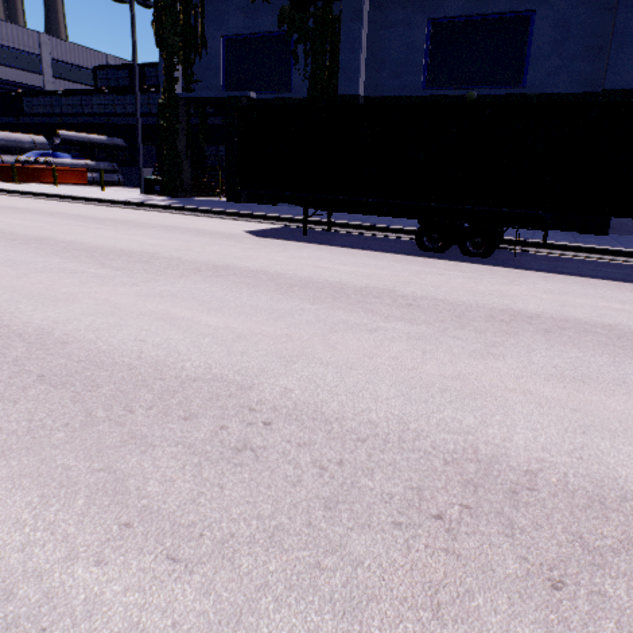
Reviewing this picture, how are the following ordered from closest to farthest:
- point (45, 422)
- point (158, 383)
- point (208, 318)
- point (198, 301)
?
1. point (45, 422)
2. point (158, 383)
3. point (208, 318)
4. point (198, 301)

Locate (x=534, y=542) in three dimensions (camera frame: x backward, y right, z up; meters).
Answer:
(-2.09, 1.06, -1.09)

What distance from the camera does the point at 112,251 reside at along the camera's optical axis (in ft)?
29.6

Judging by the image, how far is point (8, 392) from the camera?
3.44m

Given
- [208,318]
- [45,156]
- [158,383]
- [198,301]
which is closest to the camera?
[158,383]

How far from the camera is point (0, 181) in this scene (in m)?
31.0

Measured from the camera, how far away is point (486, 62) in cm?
1515

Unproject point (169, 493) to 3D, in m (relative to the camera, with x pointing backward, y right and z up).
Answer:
(-2.43, -0.75, -0.91)

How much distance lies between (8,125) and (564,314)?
52877mm

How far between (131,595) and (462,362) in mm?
3145

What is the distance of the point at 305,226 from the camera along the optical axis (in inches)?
495

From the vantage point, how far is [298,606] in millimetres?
1816

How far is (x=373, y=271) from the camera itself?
810cm

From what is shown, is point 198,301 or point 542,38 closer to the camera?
point 198,301

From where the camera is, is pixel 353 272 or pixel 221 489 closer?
pixel 221 489

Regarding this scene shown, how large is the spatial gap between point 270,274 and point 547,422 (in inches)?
209

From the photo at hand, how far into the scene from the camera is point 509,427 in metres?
3.03

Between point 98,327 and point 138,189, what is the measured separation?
105ft

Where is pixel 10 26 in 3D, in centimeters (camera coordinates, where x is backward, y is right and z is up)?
(-4479, -3092, 2963)

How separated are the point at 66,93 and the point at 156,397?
4525cm

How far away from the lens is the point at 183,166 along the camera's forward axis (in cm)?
2299

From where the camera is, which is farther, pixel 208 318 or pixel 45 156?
pixel 45 156

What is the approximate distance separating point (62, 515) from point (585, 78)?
18.2 metres
